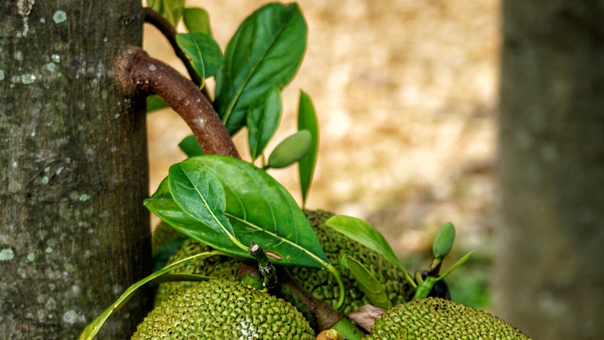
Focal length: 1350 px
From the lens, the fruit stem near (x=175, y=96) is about 1.31 metres away.
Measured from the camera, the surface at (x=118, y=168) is 1.30 metres away.
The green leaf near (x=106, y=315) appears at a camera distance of 1.26 metres.
